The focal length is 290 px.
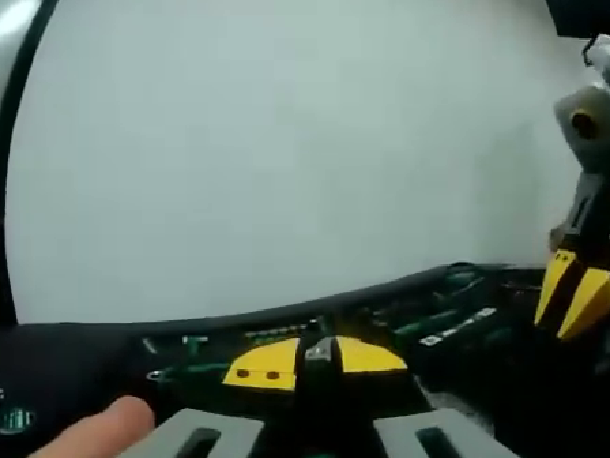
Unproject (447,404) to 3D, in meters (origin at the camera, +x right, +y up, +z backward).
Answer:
(0.080, -0.103, -0.129)

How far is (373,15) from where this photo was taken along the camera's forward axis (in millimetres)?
747

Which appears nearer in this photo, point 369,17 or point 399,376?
point 399,376

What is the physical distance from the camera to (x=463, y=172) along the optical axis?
79.4 centimetres

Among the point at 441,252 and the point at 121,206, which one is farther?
the point at 441,252

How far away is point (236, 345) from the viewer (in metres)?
0.294

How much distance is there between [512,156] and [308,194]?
2.792ft

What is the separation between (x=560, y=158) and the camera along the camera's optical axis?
3.306 feet

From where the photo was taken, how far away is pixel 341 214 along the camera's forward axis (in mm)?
676

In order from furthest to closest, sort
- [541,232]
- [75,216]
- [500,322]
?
1. [541,232]
2. [75,216]
3. [500,322]

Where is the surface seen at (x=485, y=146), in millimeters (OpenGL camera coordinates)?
(631, 282, -834)

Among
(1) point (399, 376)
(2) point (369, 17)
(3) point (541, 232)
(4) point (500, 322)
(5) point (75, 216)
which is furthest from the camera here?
(3) point (541, 232)

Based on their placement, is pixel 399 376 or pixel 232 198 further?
pixel 232 198

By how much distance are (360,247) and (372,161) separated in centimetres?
22.1

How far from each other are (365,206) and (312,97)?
307mm

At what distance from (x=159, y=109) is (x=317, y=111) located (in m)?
0.390

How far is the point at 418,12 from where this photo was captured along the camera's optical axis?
31.68 inches

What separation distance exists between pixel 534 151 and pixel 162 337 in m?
1.416

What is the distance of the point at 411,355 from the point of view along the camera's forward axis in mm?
211

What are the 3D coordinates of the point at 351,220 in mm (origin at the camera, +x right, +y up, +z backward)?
(112, 21, -683)

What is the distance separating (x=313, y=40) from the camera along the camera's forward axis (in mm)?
683

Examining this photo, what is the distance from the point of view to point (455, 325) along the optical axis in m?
0.250

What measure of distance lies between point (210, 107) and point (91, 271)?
1.545 feet
